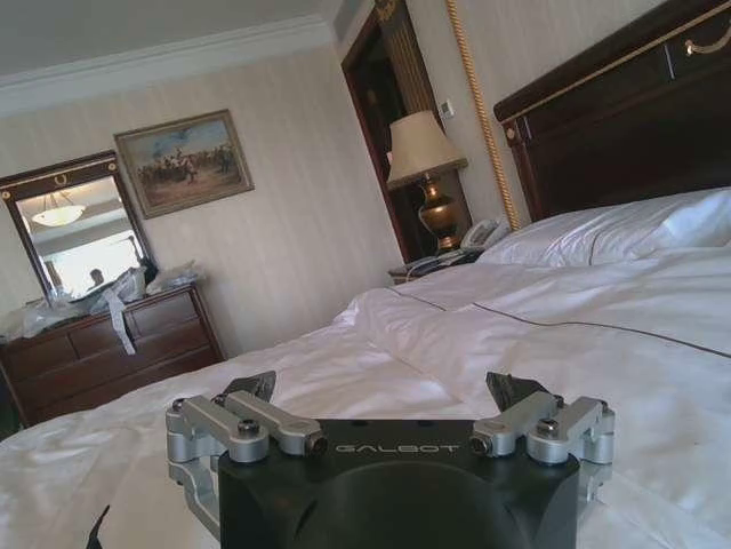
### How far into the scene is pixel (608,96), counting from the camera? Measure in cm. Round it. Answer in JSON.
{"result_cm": 140}

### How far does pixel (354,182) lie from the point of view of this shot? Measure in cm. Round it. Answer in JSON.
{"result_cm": 356}

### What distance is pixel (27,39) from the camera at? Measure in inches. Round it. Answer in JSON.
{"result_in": 101}

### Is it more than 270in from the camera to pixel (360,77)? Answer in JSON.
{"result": false}

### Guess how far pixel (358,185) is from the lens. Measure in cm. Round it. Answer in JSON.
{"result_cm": 357}

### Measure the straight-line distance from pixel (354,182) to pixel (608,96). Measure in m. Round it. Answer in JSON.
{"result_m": 2.32}

